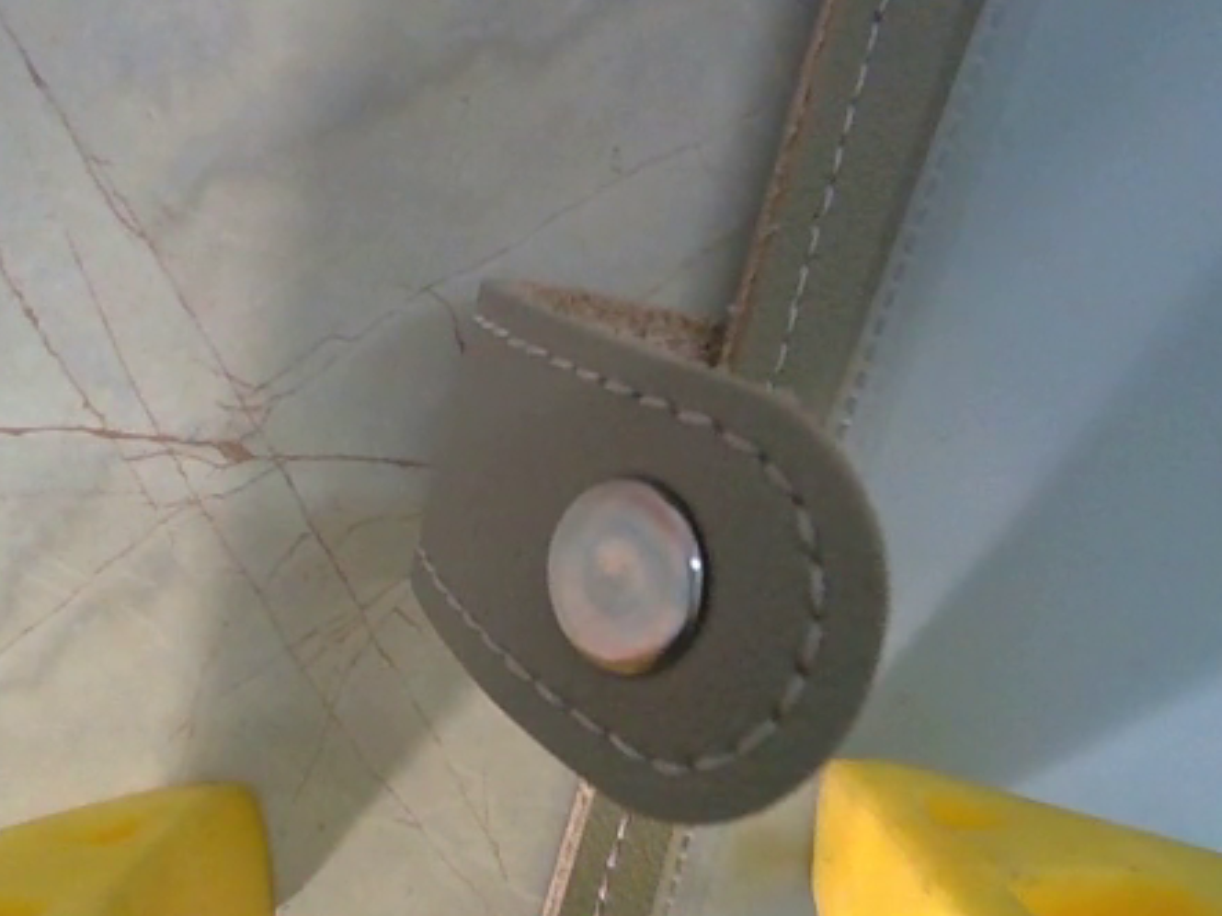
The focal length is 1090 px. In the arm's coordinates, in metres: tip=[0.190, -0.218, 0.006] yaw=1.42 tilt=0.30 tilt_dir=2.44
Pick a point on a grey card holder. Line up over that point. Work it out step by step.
Grey card holder: at (787, 426)
Spot straight below the gripper: (525, 819)
Offset right in the picture ≈ 0.007 m
Offset up in the picture ≈ 0.041 m
Picture right, in the arm's axes = (cos(yaw), sin(yaw)) = (cos(1.42), sin(1.42)) = (0.150, 0.989)
Picture up, in the arm's axes = (-sin(yaw), cos(yaw)) = (-0.989, 0.150)
Move = offset right × picture right + offset up × picture up = 0.007 × (0.150, 0.989) + 0.041 × (-0.989, 0.150) = (-0.039, 0.013) m
Goal = tip + move = (0.190, -0.218) + (-0.039, 0.013) = (0.151, -0.205) m
Length of the move = √((-0.039)² + 0.013²) = 0.041 m
Lined up before the move (within 0.02 m)? 0.041 ≥ 0.02, so no
